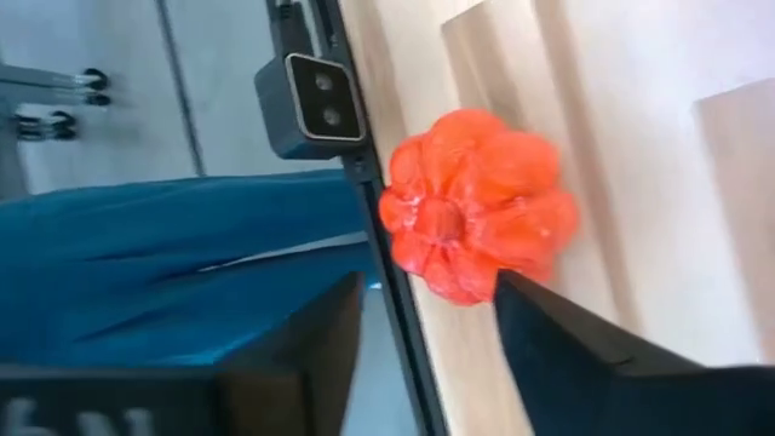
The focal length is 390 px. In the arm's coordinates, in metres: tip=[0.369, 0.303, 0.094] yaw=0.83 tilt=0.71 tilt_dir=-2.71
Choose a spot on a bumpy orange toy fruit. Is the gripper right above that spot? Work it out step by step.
Bumpy orange toy fruit: at (480, 217)
Where the gripper would land: (488, 265)
Gap right in the picture ≈ -0.003 m
Gap up in the picture ≈ 0.016 m
Picture right, in the arm's axes = (cos(yaw), sin(yaw)) = (cos(0.83), sin(0.83)) = (0.675, 0.738)
Picture up, in the arm's axes = (-sin(yaw), cos(yaw)) = (-0.738, 0.675)
Move = gap right * picture right + gap up * picture up = -0.003 * (0.675, 0.738) + 0.016 * (-0.738, 0.675) = (-0.014, 0.009) m
Goal = tip + move = (0.369, 0.303) + (-0.014, 0.009) = (0.355, 0.312) m
Distance to move = sqrt((-0.014)^2 + 0.009^2) = 0.017 m
Lined up (within 0.02 m)? 0.017 < 0.02, so yes
